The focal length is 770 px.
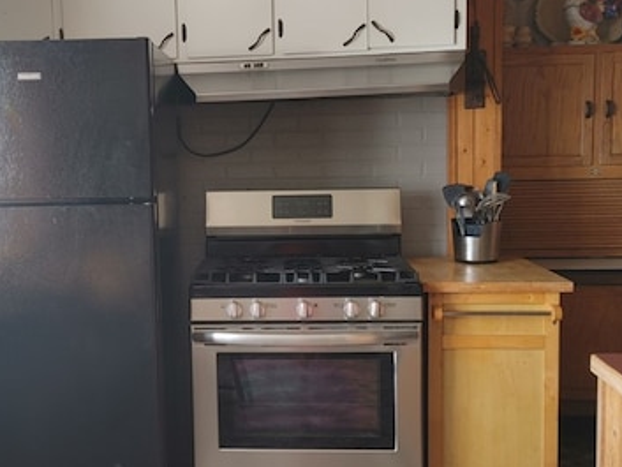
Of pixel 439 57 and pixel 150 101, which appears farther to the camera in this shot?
pixel 439 57

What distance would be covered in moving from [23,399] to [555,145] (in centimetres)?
254

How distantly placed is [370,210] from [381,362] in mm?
669

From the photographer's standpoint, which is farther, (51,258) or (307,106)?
(307,106)

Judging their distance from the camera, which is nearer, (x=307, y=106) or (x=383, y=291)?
(x=383, y=291)

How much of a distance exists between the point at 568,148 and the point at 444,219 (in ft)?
2.58

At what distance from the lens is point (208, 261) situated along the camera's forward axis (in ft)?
9.53

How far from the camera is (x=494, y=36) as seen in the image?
3.06 m

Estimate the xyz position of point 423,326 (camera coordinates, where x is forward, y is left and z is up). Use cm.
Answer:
(265, -37, -31)

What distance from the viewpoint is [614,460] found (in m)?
1.78

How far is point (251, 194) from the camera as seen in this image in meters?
3.01

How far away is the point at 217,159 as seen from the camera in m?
3.21

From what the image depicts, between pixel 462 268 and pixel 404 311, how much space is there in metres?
0.44

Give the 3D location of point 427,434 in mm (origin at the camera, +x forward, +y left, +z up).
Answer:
(2684, -385, -676)

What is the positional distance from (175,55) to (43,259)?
0.95 meters

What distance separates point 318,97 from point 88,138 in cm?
103

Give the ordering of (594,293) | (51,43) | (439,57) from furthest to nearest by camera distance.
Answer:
(594,293), (439,57), (51,43)

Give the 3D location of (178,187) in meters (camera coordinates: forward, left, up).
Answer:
(3.18, 0.55, 0.19)

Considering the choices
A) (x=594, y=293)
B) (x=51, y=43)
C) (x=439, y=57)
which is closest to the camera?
(x=51, y=43)

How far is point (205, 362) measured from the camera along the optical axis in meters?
2.52

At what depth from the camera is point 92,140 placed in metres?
2.24

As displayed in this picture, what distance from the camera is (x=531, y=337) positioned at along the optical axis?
8.74 ft

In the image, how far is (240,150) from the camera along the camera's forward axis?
3.21 meters
